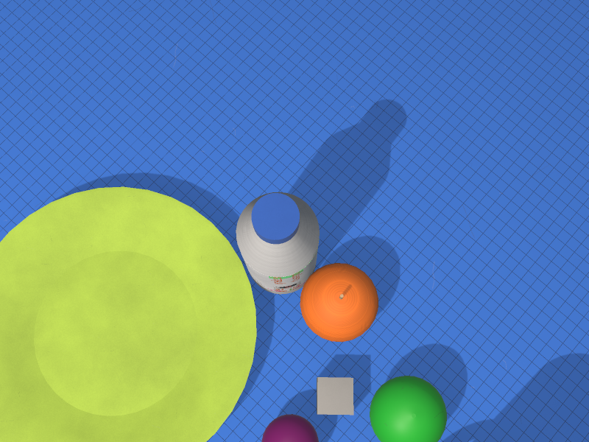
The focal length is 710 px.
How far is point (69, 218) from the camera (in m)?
0.580
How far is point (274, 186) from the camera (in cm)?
60.3
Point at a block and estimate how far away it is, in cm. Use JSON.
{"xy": [334, 395], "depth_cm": 53.7}
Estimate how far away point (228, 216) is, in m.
0.598
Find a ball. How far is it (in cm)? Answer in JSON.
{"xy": [408, 411], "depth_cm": 50.5}
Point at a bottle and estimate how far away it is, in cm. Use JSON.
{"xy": [278, 241], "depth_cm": 44.6}
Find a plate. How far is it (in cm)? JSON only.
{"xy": [121, 322], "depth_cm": 57.4}
